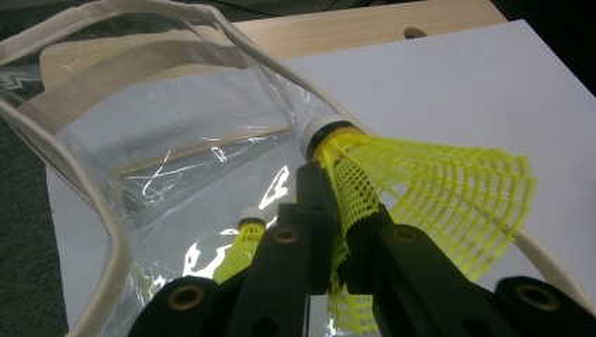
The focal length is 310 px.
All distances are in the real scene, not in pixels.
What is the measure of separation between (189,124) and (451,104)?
1.212 feet

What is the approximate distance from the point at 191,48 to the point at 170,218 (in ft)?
0.526

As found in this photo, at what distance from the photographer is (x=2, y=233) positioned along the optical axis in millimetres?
871

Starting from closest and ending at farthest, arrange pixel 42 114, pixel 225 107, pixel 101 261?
pixel 42 114 < pixel 101 261 < pixel 225 107

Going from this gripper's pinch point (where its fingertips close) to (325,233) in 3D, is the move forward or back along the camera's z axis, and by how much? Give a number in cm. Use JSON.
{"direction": "back", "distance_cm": 3.4}

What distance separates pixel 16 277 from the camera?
2.741ft

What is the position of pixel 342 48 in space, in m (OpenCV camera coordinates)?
(0.069, -0.190, 0.480)

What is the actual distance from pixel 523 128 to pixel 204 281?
546mm

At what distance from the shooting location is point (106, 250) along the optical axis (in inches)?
10.96

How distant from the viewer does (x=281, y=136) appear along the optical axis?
360mm

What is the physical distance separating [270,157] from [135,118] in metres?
0.153

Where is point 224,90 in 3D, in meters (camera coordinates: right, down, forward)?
(-0.091, -0.096, 0.373)

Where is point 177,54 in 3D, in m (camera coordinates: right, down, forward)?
(-0.095, -0.091, 0.240)

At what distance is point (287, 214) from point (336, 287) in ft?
0.081

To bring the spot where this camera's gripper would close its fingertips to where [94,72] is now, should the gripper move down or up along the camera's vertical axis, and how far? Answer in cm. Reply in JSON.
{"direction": "up", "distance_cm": 8.0}

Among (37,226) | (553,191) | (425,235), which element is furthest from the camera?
(37,226)

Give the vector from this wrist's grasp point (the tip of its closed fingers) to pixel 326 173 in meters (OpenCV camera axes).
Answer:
(0.001, -0.006, 0.000)

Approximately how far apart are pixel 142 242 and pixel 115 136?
11.7cm

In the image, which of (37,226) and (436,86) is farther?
(37,226)

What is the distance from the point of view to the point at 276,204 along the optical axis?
32.3 centimetres

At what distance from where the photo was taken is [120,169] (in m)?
0.300

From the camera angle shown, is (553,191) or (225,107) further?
(553,191)

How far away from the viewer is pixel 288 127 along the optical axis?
36.5 cm

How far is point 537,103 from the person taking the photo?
19.46 inches

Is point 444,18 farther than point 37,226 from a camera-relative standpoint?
No

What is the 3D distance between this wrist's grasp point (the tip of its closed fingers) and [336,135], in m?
0.041

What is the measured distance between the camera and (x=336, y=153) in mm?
129
